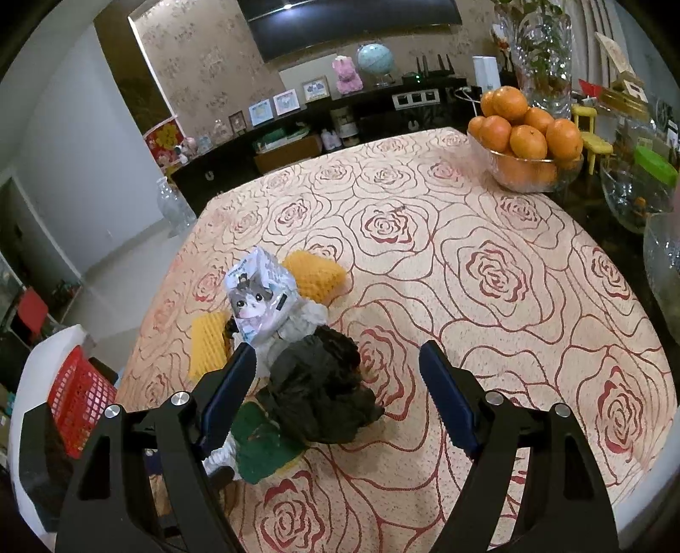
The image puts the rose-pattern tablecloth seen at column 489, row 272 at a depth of 21.9 centimeters.
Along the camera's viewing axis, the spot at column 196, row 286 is 35.5 centimeters out.
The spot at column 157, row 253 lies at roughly 162.1 centimeters from the camera.
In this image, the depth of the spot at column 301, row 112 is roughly 108.0 centimeters.
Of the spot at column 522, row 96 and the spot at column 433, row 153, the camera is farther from the spot at column 433, row 153.
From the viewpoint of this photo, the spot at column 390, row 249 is 28.3 centimeters away.
